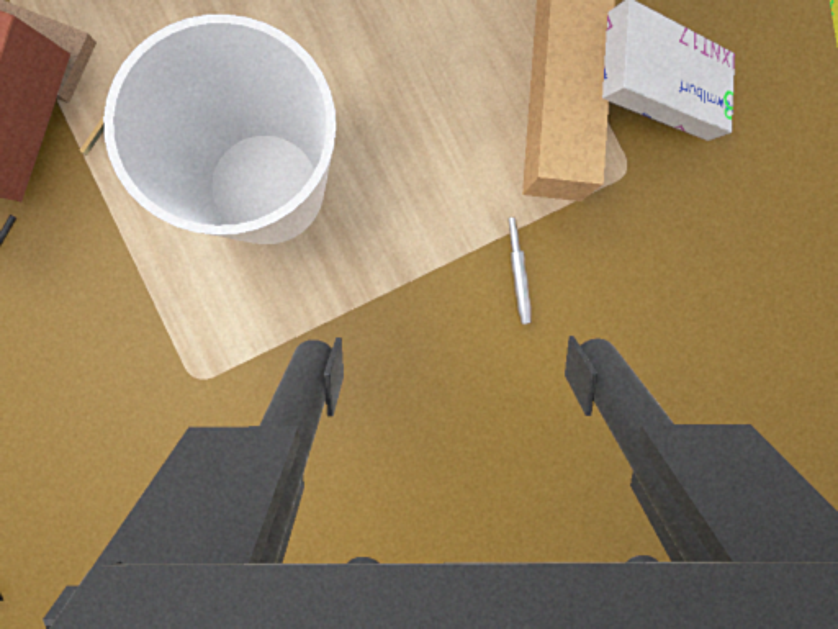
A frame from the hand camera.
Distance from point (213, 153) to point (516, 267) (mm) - 155 millimetres
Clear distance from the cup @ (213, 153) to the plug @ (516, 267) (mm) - 91 millimetres
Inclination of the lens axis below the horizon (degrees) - 84 deg
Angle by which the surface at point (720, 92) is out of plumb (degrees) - 67 deg
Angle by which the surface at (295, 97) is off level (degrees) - 80 deg
